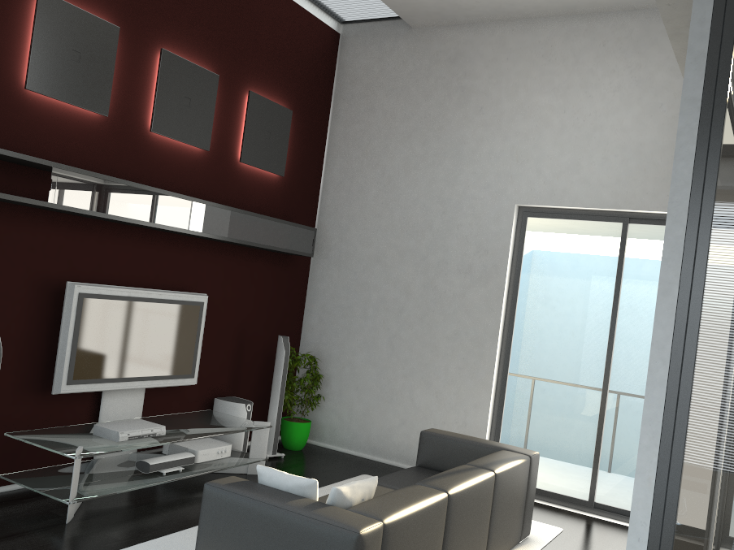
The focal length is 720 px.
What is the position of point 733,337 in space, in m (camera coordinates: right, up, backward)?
(0.92, -0.16, -1.80)

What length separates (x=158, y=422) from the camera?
583cm

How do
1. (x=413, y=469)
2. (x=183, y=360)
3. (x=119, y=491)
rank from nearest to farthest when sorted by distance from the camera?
1. (x=119, y=491)
2. (x=413, y=469)
3. (x=183, y=360)

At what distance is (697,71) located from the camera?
1.89 m

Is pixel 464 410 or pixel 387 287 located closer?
pixel 464 410

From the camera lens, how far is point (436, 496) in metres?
3.83

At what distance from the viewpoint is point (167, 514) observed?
4938 millimetres

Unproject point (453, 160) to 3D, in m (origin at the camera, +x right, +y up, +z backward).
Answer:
(0.87, 1.14, -7.21)

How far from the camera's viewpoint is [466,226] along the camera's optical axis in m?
7.08

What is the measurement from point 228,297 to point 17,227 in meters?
2.27

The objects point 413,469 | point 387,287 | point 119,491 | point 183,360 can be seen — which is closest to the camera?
point 119,491

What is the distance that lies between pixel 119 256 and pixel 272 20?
2.87 m

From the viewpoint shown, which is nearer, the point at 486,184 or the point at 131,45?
the point at 131,45

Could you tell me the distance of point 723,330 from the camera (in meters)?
1.81

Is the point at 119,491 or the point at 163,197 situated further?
the point at 163,197

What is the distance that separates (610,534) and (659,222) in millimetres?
2677

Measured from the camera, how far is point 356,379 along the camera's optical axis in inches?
297

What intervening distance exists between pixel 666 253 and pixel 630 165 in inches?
190

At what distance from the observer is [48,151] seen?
199 inches

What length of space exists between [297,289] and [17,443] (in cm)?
339

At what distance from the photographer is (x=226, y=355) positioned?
6897 millimetres

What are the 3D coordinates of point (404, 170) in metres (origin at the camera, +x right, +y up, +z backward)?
(0.39, 1.09, -7.48)

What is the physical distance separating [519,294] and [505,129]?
5.23 feet
